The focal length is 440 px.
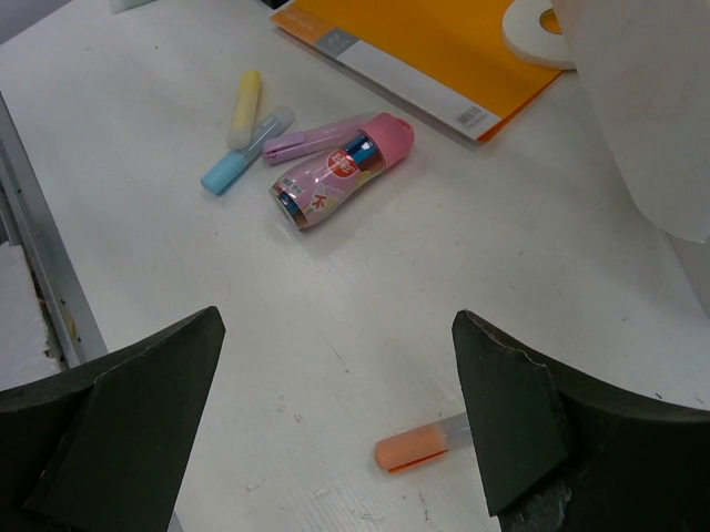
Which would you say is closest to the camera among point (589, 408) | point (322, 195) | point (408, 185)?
point (589, 408)

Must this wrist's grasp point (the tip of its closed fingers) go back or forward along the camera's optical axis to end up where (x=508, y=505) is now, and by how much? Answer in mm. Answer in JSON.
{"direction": "back", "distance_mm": 50}

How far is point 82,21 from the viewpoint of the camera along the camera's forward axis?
2.109 feet

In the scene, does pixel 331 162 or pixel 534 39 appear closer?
pixel 331 162

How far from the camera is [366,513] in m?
0.27

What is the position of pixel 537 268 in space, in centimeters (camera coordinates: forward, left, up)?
(32.0, -13.4, 0.3)

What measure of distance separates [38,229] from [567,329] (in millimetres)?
528

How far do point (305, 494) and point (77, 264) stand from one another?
1.048ft

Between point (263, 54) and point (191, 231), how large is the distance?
24.2cm

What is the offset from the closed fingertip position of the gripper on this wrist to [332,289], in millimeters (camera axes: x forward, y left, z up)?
(200, 12, 3)

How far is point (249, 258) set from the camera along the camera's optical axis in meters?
0.38

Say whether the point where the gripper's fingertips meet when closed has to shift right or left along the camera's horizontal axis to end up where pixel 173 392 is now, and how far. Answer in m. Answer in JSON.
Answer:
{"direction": "left", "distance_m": 0.040}

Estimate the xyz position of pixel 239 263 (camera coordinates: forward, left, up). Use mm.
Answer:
(382, 102, 8)

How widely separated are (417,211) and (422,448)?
188 mm

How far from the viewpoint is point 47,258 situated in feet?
1.45

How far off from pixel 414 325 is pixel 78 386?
26.0 centimetres

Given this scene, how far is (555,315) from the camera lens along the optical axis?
30.2 centimetres

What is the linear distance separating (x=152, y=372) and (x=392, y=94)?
1.295ft

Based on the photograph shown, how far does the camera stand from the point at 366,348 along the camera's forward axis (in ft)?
1.06

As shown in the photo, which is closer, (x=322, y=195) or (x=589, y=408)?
(x=589, y=408)

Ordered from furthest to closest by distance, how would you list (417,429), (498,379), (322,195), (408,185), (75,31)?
1. (75,31)
2. (408,185)
3. (322,195)
4. (417,429)
5. (498,379)

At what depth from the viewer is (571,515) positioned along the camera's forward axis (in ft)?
0.24

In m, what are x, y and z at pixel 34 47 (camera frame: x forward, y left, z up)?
(0.639, 0.476, 0.335)

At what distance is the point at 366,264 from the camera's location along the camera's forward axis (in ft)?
1.16

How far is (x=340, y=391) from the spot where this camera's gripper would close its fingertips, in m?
0.18

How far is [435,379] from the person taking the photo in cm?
30.1

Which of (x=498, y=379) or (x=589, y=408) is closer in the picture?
(x=589, y=408)
